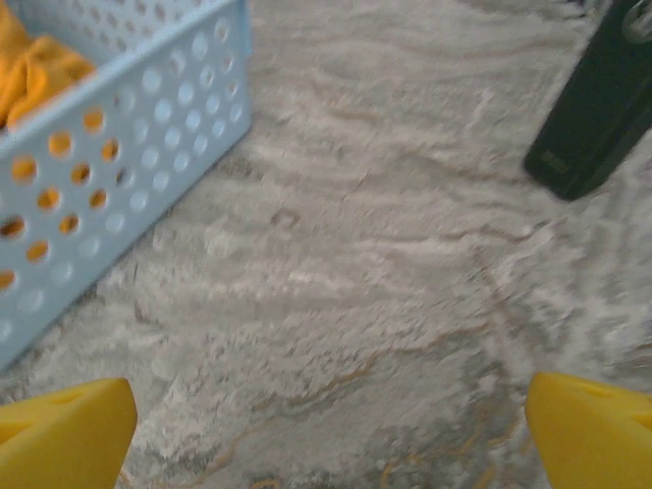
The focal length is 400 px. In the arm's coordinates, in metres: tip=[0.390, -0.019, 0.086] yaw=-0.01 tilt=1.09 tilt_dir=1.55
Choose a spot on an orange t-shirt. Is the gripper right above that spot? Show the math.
Orange t-shirt: at (36, 62)
Going straight down, the gripper lands at: (330, 448)
Gap right in the picture ≈ -0.141 m
Gap up in the picture ≈ 0.162 m
Picture right, in the arm's axes = (cos(yaw), sin(yaw)) = (cos(-0.01), sin(-0.01)) = (1.000, -0.010)
Picture up, in the arm's axes = (-sin(yaw), cos(yaw)) = (0.010, 1.000)
Move = gap right × picture right + gap up × picture up = -0.141 × (1.000, -0.010) + 0.162 × (0.010, 1.000) = (-0.139, 0.163) m
Target = tip + move = (0.390, -0.019) + (-0.139, 0.163) = (0.251, 0.144) m
Length of the move = √((-0.139)² + 0.163²) = 0.214 m
Lined up (within 0.02 m)? 0.214 ≥ 0.02, so no
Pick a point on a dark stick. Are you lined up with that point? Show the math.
Dark stick: at (596, 112)
Going straight down, the gripper lands at: (330, 448)
Gap right in the picture ≈ 0.123 m
Gap up in the picture ≈ 0.124 m
Picture right, in the arm's axes = (cos(yaw), sin(yaw)) = (cos(-0.01), sin(-0.01)) = (1.000, -0.010)
Picture up, in the arm's axes = (-sin(yaw), cos(yaw)) = (0.010, 1.000)
Move = gap right × picture right + gap up × picture up = 0.123 × (1.000, -0.010) + 0.124 × (0.010, 1.000) = (0.124, 0.123) m
Target = tip + move = (0.390, -0.019) + (0.124, 0.123) = (0.514, 0.104) m
Length of the move = √(0.124² + 0.123²) = 0.175 m
Lined up (within 0.02 m)? 0.175 ≥ 0.02, so no
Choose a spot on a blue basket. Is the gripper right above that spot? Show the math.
Blue basket: at (122, 154)
Going straight down, the gripper lands at: (330, 448)
Gap right in the picture ≈ -0.083 m
Gap up in the picture ≈ 0.101 m
Picture right, in the arm's axes = (cos(yaw), sin(yaw)) = (cos(-0.01), sin(-0.01)) = (1.000, -0.010)
Picture up, in the arm's axes = (-sin(yaw), cos(yaw)) = (0.010, 1.000)
Move = gap right × picture right + gap up × picture up = -0.083 × (1.000, -0.010) + 0.101 × (0.010, 1.000) = (-0.082, 0.102) m
Target = tip + move = (0.390, -0.019) + (-0.082, 0.102) = (0.308, 0.083) m
Length of the move = √((-0.082)² + 0.102²) = 0.131 m
Lined up (within 0.02 m)? 0.131 ≥ 0.02, so no
